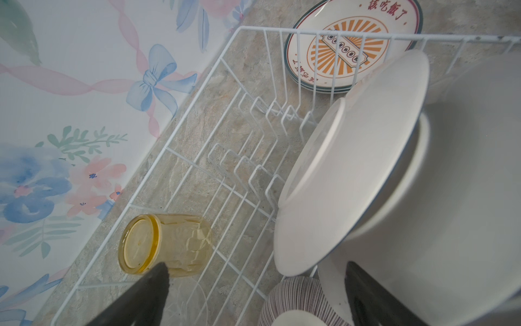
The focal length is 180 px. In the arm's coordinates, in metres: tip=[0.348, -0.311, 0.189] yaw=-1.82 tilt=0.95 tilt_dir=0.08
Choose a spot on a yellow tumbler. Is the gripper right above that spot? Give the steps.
Yellow tumbler: at (166, 244)
Spot straight below the gripper: (285, 266)
Offset right in the picture: about -0.145 m
Offset up in the picture: about 0.020 m
Picture right, in the arm's axes = (cos(yaw), sin(yaw)) = (cos(-1.82), sin(-1.82)) = (-0.247, -0.969)
Picture up, in the arm's axes = (-sin(yaw), cos(yaw)) = (0.969, -0.247)
Move = offset right * picture right + offset up * picture up = -0.145 * (-0.247, -0.969) + 0.020 * (0.969, -0.247) = (0.055, 0.136) m
New position = tip + move = (0.348, -0.311) + (0.055, 0.136) = (0.403, -0.175) m
Distance to move = sqrt(0.055^2 + 0.136^2) = 0.147 m
Lined up (within 0.02 m)? 0.147 >= 0.02, so no
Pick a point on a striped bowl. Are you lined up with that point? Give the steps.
Striped bowl: at (296, 299)
Spot straight below the gripper: (285, 266)
Offset right in the picture: about -0.005 m, after correcting for the viewing angle (in raw pixels, the point is right of the landing spot)
Offset up in the picture: about -0.028 m
Picture right, in the arm's axes = (cos(yaw), sin(yaw)) = (cos(-1.82), sin(-1.82)) = (-0.247, -0.969)
Picture up, in the arm's axes = (-sin(yaw), cos(yaw)) = (0.969, -0.247)
Move = offset right * picture right + offset up * picture up = -0.005 * (-0.247, -0.969) + (-0.028) * (0.969, -0.247) = (-0.026, 0.012) m
New position = tip + move = (0.348, -0.311) + (-0.026, 0.012) = (0.322, -0.299) m
Distance to move = sqrt((-0.026)^2 + 0.012^2) = 0.029 m
Lined up (within 0.02 m)? 0.029 >= 0.02, so no
